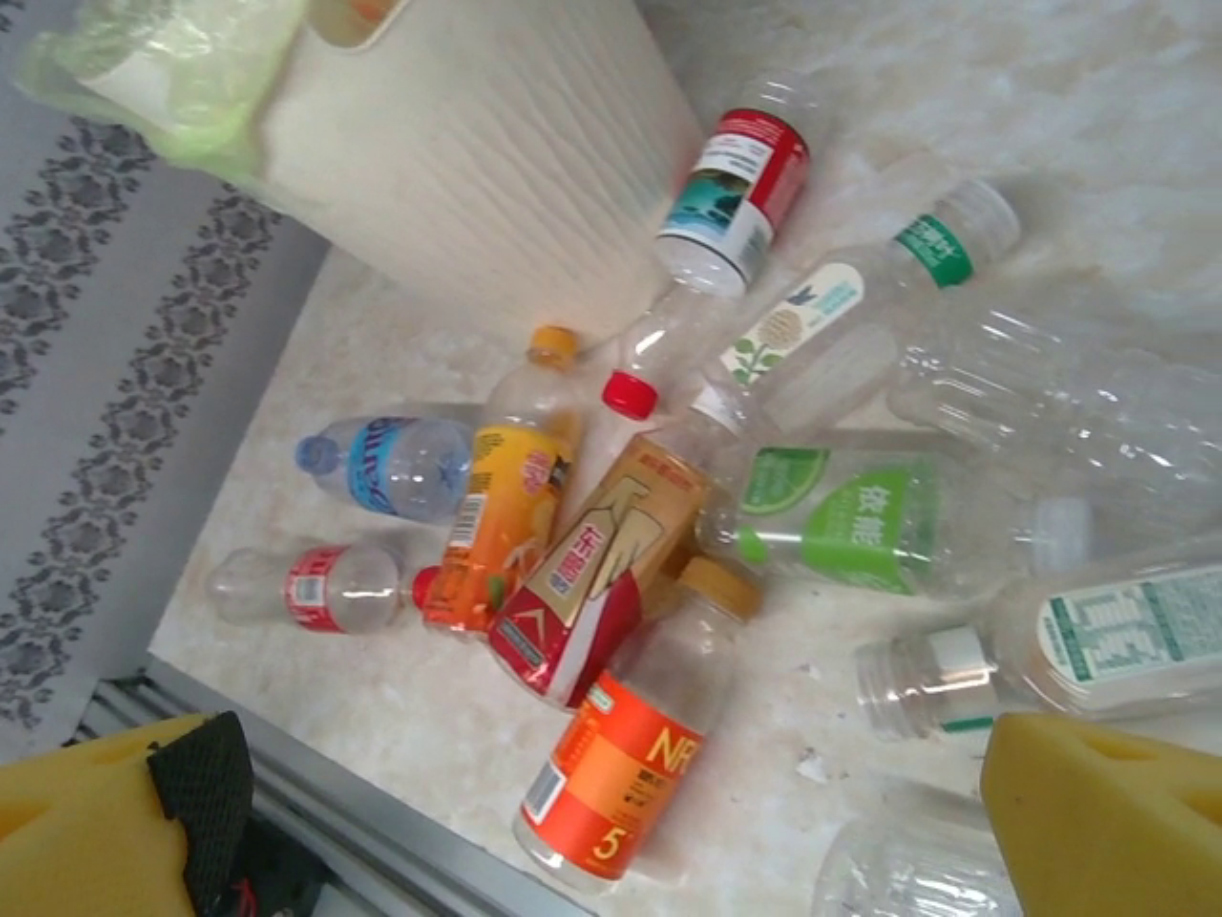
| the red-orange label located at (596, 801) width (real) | 57mm. |
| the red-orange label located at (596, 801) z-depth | 331mm. |
